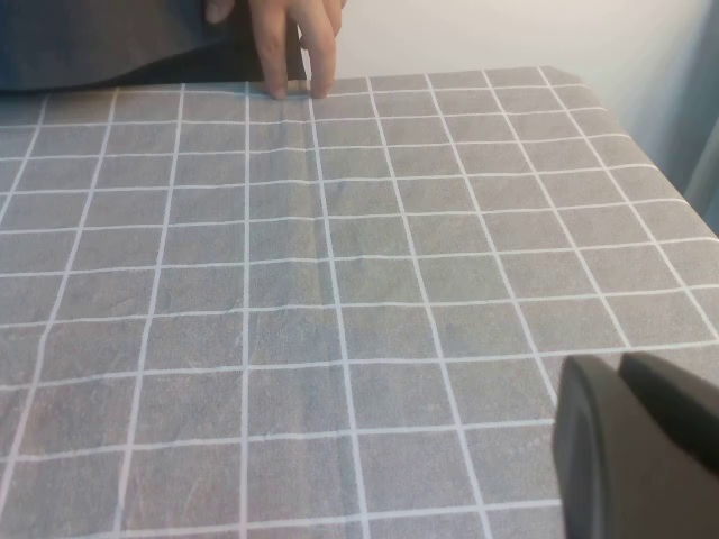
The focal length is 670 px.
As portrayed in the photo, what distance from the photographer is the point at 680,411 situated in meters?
0.091

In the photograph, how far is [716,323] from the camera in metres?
0.368

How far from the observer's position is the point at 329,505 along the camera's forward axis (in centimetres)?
27.7

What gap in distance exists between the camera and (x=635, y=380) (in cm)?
10.1

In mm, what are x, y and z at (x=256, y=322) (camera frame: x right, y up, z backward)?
(-49, -24, -353)

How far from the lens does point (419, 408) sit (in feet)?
1.040

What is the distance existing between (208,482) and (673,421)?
230mm

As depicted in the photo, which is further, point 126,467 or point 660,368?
point 126,467

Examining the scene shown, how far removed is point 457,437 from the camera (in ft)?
1.003

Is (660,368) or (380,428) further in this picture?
(380,428)

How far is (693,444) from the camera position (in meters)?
0.081

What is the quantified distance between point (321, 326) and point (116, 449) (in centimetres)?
11.6

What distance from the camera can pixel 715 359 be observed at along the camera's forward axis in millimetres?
348

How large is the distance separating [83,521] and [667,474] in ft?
0.822

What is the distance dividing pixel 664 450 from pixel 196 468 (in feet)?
0.788

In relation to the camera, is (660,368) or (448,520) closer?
(660,368)

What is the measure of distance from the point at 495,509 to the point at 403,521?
3.9cm

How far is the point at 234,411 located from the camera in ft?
1.018

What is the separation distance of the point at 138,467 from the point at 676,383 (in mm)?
240

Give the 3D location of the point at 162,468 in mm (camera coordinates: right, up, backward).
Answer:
(-79, -81, -287)

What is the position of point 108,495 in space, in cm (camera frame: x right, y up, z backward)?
(-9.8, -8.9, -27.6)
